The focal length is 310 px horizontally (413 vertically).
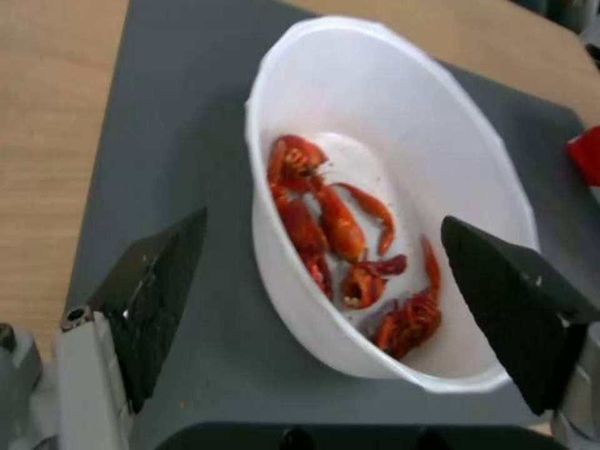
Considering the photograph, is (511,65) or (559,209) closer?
(559,209)

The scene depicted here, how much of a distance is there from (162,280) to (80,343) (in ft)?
0.087

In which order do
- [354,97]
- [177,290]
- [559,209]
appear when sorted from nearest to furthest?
[177,290] → [354,97] → [559,209]

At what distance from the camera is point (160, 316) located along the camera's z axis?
9.2 cm

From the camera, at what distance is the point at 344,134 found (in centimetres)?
30.4

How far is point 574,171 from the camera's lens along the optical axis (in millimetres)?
533

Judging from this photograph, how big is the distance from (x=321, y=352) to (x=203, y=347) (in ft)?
0.279

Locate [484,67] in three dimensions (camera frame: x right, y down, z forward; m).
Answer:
(0.338, -0.220, 0.552)

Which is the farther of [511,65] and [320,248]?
[511,65]

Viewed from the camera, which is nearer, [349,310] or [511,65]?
[349,310]

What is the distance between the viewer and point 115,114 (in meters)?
0.262

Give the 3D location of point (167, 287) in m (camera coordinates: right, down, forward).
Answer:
(-0.042, 0.014, 0.096)

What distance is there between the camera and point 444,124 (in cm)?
27.9

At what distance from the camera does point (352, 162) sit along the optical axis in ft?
1.009

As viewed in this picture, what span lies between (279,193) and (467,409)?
0.228 metres

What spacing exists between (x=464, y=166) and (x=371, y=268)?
0.381 feet

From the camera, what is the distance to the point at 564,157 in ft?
1.764

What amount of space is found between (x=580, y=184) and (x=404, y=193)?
0.440 m

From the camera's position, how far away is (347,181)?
0.984 ft

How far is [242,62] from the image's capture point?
0.334 m

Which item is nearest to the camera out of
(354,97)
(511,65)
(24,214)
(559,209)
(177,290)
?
(177,290)

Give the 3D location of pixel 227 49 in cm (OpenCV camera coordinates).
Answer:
(-8.0, -14.8, 33.4)

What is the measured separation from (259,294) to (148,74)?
19.2cm
